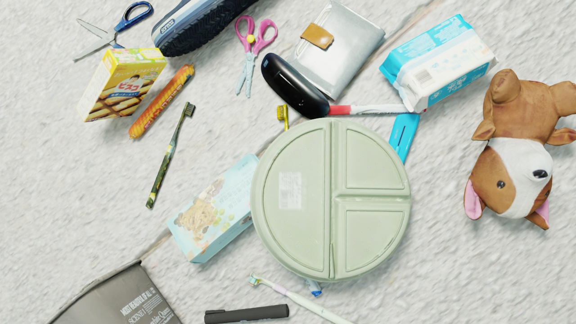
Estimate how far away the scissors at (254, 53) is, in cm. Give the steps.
Edges: (268, 18), (248, 98)
Actual span parallel to the image plane ≈ 13.2 cm
Span in pixels = √((268 - 248)² + (98 - 18)²) = 82 px
Focal length ≈ 410 px
Depth = focal length × actual span / span in pixels = 410 × 13.2 / 82 = 66.0 cm
